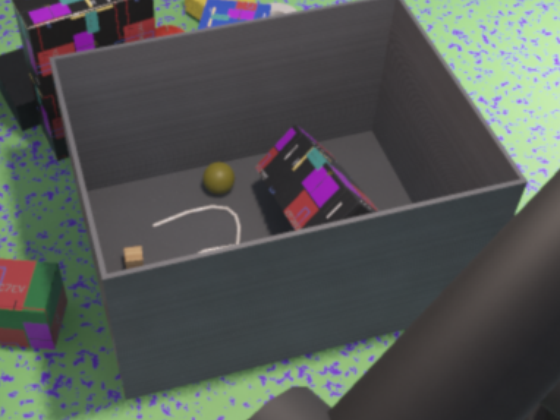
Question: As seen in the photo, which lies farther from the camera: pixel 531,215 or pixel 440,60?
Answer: Pixel 440,60.

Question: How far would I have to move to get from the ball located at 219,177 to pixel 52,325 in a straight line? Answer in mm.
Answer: Approx. 275 mm.

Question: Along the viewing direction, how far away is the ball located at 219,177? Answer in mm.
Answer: Approx. 1050 mm.

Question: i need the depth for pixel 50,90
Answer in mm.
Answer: Approx. 1016 mm.

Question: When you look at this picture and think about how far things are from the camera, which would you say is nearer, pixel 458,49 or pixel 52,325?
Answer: Pixel 52,325.

